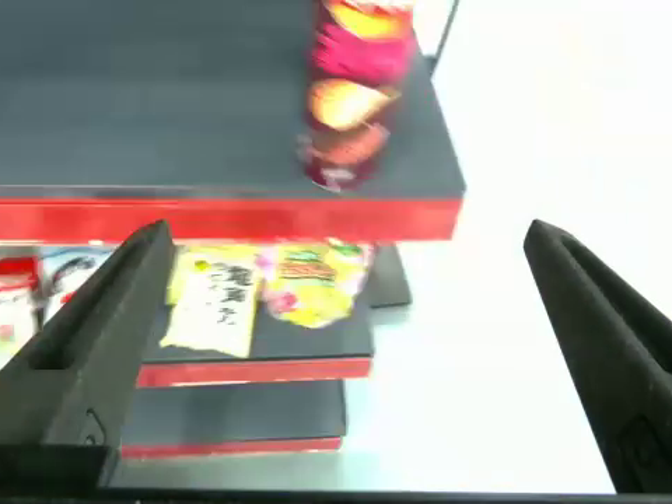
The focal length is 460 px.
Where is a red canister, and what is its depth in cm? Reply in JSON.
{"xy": [363, 49], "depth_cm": 27.1}
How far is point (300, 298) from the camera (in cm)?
72.5
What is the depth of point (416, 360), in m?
1.335
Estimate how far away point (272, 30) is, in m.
0.503
